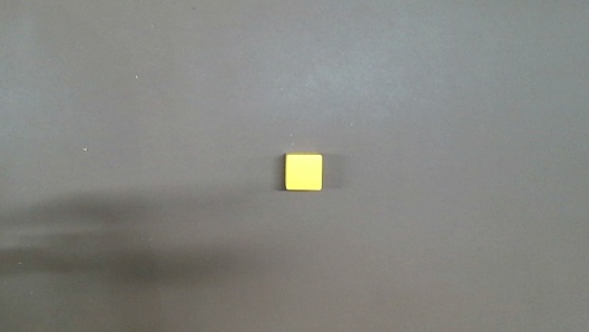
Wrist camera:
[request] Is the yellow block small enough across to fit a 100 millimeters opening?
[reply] yes
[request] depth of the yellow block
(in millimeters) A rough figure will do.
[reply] roughly 624 millimeters
